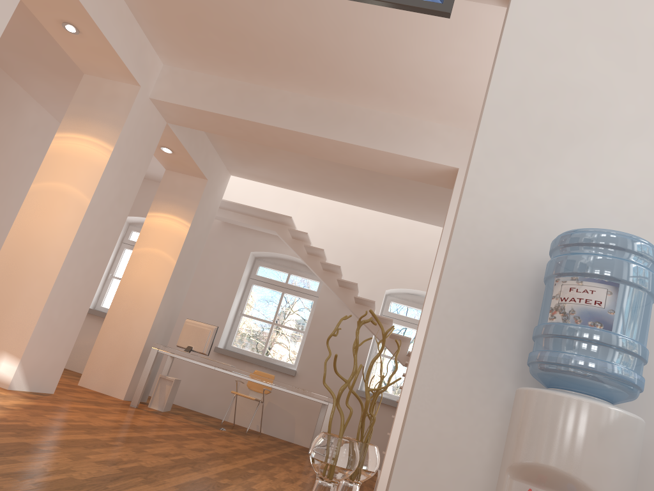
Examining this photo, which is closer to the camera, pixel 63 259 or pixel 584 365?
pixel 584 365

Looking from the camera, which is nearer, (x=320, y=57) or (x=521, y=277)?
(x=521, y=277)

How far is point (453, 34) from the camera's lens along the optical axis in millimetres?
4109

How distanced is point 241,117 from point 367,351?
14.7ft

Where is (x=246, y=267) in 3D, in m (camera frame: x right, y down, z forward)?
(-1.32, 0.36, 9.31)

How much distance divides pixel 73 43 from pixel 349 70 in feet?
8.23

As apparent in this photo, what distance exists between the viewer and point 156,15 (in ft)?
16.4

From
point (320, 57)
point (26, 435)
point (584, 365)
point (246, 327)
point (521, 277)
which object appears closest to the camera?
point (584, 365)

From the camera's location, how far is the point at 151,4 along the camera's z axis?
4.87m

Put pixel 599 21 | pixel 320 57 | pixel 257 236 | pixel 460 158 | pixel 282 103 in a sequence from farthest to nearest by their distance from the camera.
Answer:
pixel 257 236 > pixel 282 103 > pixel 460 158 > pixel 320 57 > pixel 599 21

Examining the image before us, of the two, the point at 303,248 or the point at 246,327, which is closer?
the point at 303,248

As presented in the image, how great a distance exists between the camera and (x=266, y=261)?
9613 millimetres

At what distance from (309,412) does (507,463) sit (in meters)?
6.88

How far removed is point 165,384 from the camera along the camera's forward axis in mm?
7055

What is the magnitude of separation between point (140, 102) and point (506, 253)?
171 inches

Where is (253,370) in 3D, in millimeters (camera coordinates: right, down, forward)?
(-1128, 1926, 8735)

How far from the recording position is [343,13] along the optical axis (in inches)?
167

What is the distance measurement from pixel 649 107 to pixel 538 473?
68.0 inches

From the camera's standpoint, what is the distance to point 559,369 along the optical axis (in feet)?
6.15

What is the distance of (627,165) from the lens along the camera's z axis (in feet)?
8.10

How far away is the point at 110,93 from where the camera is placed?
5535mm

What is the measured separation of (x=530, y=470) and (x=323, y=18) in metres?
3.63

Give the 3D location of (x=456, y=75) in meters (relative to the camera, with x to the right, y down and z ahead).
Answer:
(1.04, -1.37, 4.55)
